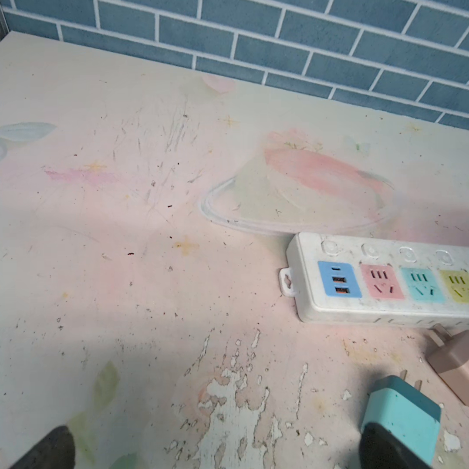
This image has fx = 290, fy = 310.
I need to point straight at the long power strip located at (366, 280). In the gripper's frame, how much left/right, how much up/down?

Right: 14 cm / down: 5 cm.

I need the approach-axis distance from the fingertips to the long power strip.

17 cm.

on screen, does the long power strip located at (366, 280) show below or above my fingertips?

Above.

